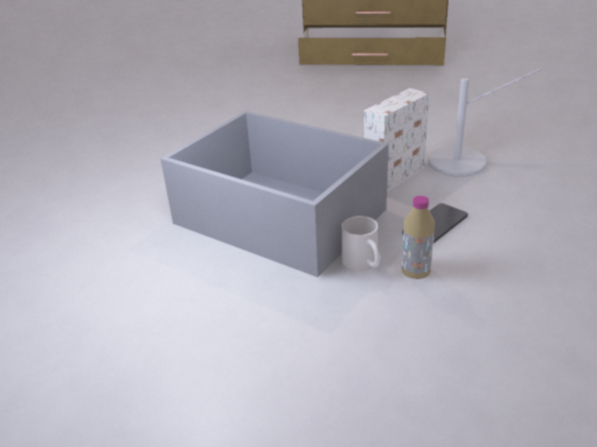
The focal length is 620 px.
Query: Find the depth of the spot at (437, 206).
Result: Roughly 4.7 ft.
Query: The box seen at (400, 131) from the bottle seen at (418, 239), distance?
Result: ~1.3 ft
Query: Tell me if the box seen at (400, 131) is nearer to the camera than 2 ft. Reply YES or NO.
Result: NO
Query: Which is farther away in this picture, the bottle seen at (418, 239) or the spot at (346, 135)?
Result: The spot at (346, 135), I'd say.
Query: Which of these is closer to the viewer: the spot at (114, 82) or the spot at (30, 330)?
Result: The spot at (30, 330) is in front.
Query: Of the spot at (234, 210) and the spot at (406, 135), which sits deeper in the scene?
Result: That would be the spot at (406, 135).
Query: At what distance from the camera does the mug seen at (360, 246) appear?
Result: That's 4.0 ft.
